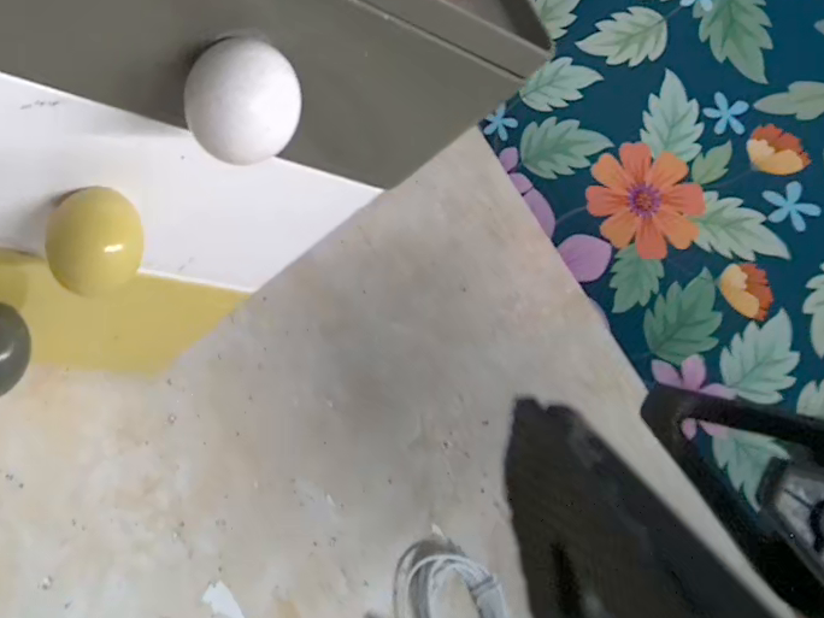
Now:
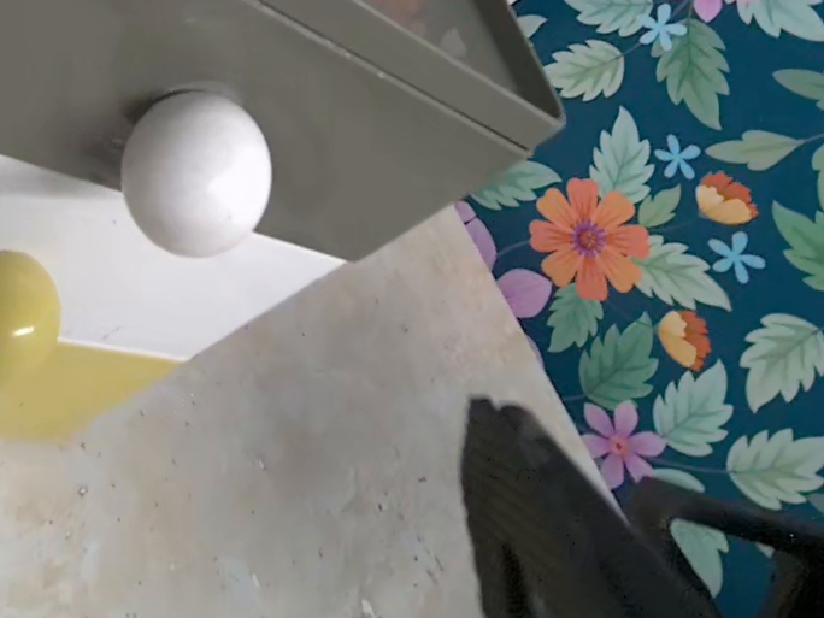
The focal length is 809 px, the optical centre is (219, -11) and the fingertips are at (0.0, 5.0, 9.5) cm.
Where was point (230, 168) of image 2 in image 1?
[265, 90]
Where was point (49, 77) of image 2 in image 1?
[123, 35]
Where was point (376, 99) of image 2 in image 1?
[388, 41]
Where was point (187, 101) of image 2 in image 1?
[230, 44]
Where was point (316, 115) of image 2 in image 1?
[340, 57]
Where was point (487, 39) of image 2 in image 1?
out of view
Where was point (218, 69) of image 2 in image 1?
[255, 19]
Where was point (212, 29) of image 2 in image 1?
out of view
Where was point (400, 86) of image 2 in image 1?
[404, 26]
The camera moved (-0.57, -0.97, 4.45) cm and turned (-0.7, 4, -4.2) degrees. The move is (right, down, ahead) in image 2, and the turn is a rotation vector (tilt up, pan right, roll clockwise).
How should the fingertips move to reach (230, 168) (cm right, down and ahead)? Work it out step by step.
Match in image 1: (265, 90)
Lens distortion: small
Without the rotation = (265, 90) rotated by (0.7, -4, 4.2) degrees = (201, 81)
Parallax in y = 81 − 168 = -87 px
Pixels from centre = 81 − (-11) = 92 px
Depth = (focal length × move down − pixels from centre × move ahead) / parallax = (809 × (-0.97) − 92 × 4.45) / (-87) = (-784.73 − 409.4) / (-87) = -1194.13 / (-87) = 13.7 cm
Right of the camera ≈ 0.2 cm
Down from the camera ≈ 2.8 cm
From the fingertips = (right, down, depth) − fingertips = (0.2, 2.8, 13.7) − (0.0, 5.0, 9.5) = (0.2, -2.2, 4.2) cm
If I closed now, would that point be between the fingertips? no
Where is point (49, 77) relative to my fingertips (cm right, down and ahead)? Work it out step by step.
Match in image 1: (123, 35)
Lens distortion: small
Without the rotation = (123, 35) rotated by (0.7, -4, 4.2) degrees = (62, 16)
Parallax in y = 16 − 77 = -61 px
Pixels from centre = 16 − (-11) = 27 px
Depth = (focal length × move down − pixels from centre × move ahead) / parallax = (809 × (-0.97) − 27 × 4.45) / (-61) = (-784.73 − 120.15) / (-61) = -904.88 / (-61) = 14.8 cm
Right of the camera = (x − centre x) × depth / focal length = (49 − 219) × 14.8 / 809 = -3.1 cm
Down from the camera = (y − centre y) × depth / focal length = (77 − (-11)) × 14.8 / 809 = 1.6 cm
From the fingertips = (right, down, depth) − fingertips = (-3.1, 1.6, 14.8) − (0.0, 5.0, 9.5) = (-3.1, -3.4, 5.3) cm
If I closed now, would that point be between the fingertips? no
